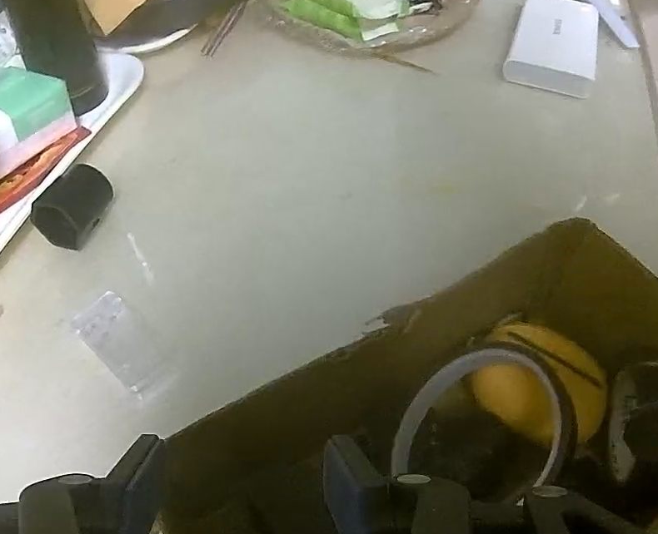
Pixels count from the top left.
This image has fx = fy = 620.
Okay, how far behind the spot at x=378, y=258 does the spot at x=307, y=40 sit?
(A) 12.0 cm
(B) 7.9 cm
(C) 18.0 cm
(C)
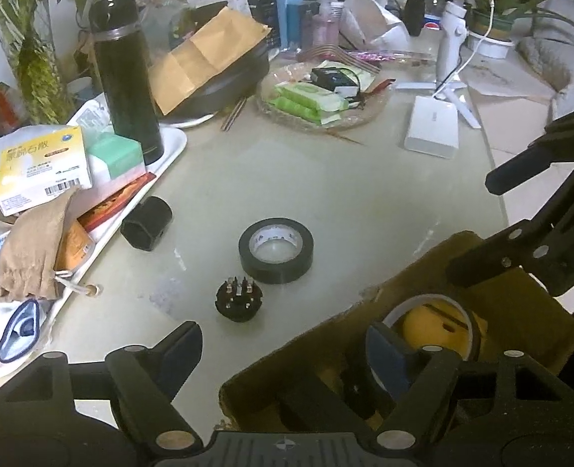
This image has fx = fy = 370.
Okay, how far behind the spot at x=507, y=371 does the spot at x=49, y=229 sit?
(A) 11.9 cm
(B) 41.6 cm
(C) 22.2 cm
(C)
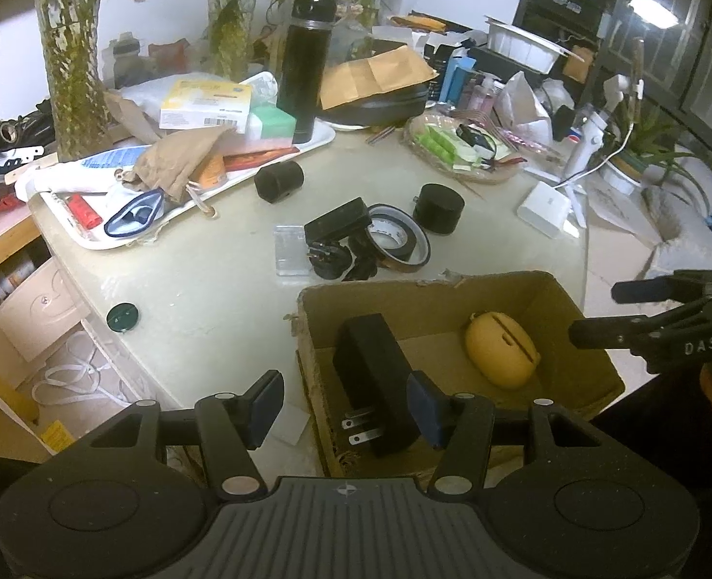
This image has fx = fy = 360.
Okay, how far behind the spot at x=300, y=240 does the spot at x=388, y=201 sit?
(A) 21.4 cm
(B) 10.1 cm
(B)
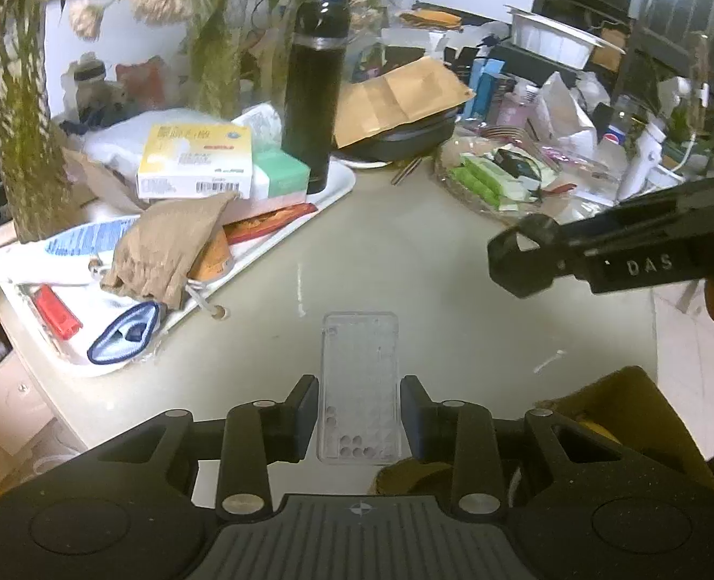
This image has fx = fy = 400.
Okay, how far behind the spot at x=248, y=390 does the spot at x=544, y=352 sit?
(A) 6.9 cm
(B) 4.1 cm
(A)
